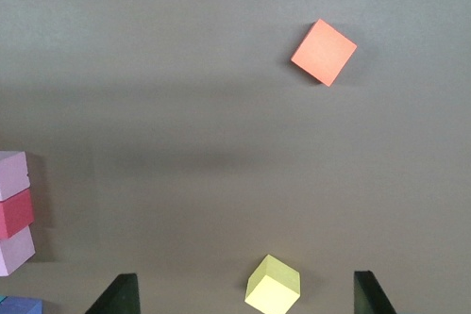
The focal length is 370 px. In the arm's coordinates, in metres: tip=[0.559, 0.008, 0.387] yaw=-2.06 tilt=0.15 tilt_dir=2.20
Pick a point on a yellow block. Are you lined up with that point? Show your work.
Yellow block: pixel (274, 284)
Where the gripper would land: (278, 119)
Error right in the picture ≈ -0.005 m
Error up in the picture ≈ -0.240 m
Picture right, in the arm's axes = (cos(yaw), sin(yaw)) = (cos(-2.06), sin(-2.06)) = (-0.470, -0.883)
Picture up, in the arm's axes = (-sin(yaw), cos(yaw)) = (0.883, -0.470)
Move = error right × picture right + error up × picture up = -0.005 × (-0.470, -0.883) + (-0.240) × (0.883, -0.470) = (-0.210, 0.117) m
New position = tip + move = (0.559, 0.008) + (-0.210, 0.117) = (0.349, 0.125) m
Distance to move = √((-0.210)² + 0.117²) = 0.240 m
Lined up (within 0.02 m)? 0.240 ≥ 0.02, so no
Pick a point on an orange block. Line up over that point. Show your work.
Orange block: pixel (324, 51)
Where the gripper would land: (278, 119)
Error right in the picture ≈ 0.061 m
Error up in the picture ≈ 0.098 m
Picture right, in the arm's axes = (cos(yaw), sin(yaw)) = (cos(-2.06), sin(-2.06)) = (-0.470, -0.883)
Picture up, in the arm's axes = (-sin(yaw), cos(yaw)) = (0.883, -0.470)
Move = error right × picture right + error up × picture up = 0.061 × (-0.470, -0.883) + 0.098 × (0.883, -0.470) = (0.058, -0.100) m
New position = tip + move = (0.559, 0.008) + (0.058, -0.100) = (0.617, -0.092) m
Distance to move = √(0.058² + (-0.100)²) = 0.116 m
Lined up already (within 0.02 m)? 0.116 ≥ 0.02, so no
